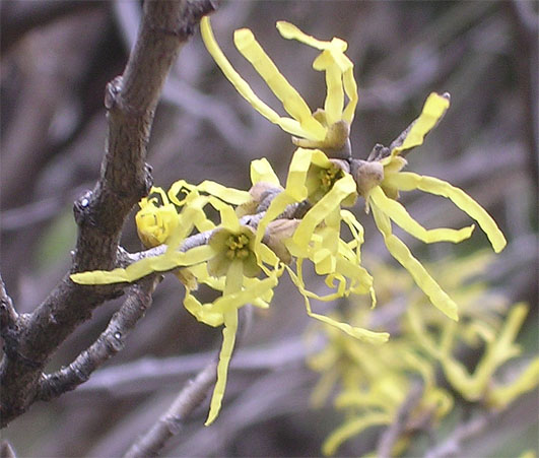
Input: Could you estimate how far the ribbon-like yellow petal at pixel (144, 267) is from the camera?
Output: Roughly 12.7 cm.
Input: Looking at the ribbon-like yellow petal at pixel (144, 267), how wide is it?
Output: 0.2 cm or so.
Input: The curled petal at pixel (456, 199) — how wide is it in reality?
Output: 0.2 cm, roughly.
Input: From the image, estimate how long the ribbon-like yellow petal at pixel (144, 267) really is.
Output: 1.5 cm end to end.
